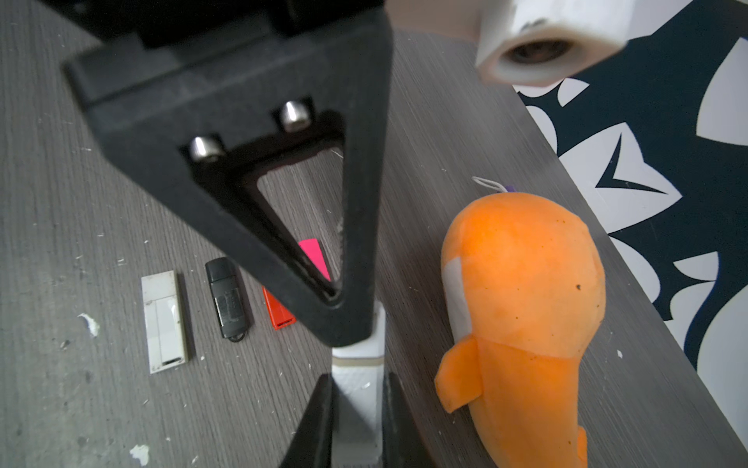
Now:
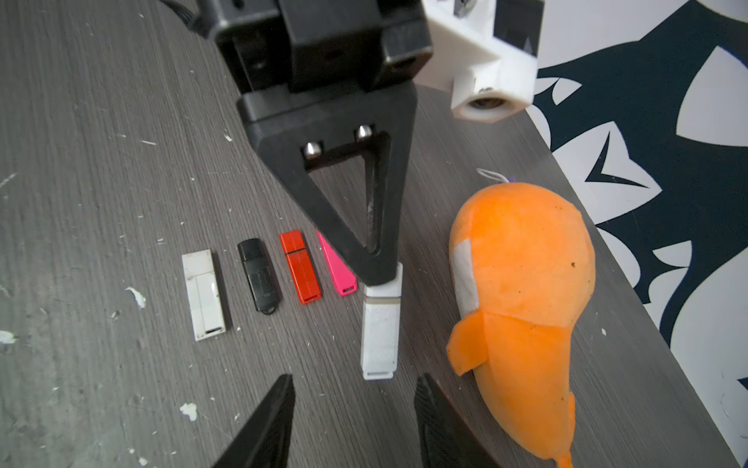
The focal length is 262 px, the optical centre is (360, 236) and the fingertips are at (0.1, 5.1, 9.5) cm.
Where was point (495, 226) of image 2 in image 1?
[488, 243]
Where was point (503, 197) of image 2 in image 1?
[497, 209]
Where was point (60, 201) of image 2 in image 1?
[14, 220]
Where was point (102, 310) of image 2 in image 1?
[50, 340]
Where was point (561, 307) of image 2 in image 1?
[565, 335]
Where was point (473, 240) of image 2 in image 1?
[464, 258]
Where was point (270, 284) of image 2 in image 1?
[239, 307]
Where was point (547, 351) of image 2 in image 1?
[550, 385]
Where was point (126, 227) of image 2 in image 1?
[84, 247]
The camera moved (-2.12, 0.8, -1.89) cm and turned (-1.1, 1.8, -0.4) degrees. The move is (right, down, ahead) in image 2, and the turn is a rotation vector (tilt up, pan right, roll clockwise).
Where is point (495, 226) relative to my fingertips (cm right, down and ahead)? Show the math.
Same point in image 1: (488, 243)
Lens distortion: small
Corrected for the turn = (488, 243) rotated by (1.1, -1.8, 0.4) degrees = (478, 239)
Parallax in x = 478 - 495 = -17 px
Pixels from centre = 478 - 360 = 118 px
Depth = (focal length * move right - pixels from centre * move ahead) / parallax = (262 * (-2.12) - 118 * (-1.89)) / (-17) = (-555.44 - (-223.02)) / (-17) = -332.42 / (-17) = 19.6 cm
Right of the camera = (x - centre x) * depth / focal length = (495 - 360) * 19.6 / 262 = 10.1 cm
Down from the camera = (y - centre y) * depth / focal length = (226 - 236) * 19.6 / 262 = -0.7 cm
From the fingertips = (right, down, depth) - fingertips = (10.1, -0.7, 19.6) - (0.1, 5.1, 9.5) = (10.0, -5.8, 10.1) cm
Between the fingers? no
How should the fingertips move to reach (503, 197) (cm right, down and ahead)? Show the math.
Same point in image 1: (497, 209)
Lens distortion: small
Corrected for the turn = (497, 209) rotated by (1.1, -1.8, 0.4) degrees = (487, 205)
Parallax in x = 487 - 503 = -16 px
Pixels from centre = 487 - 360 = 127 px
Depth = (focal length * move right - pixels from centre * move ahead) / parallax = (262 * (-2.12) - 127 * (-1.89)) / (-16) = (-555.44 - (-240.03)) / (-16) = -315.41 / (-16) = 19.7 cm
Right of the camera ≈ 10.8 cm
Down from the camera ≈ -2.7 cm
From the fingertips = (right, down, depth) - fingertips = (10.8, -2.7, 19.7) - (0.1, 5.1, 9.5) = (10.7, -7.8, 10.2) cm
Between the fingers? no
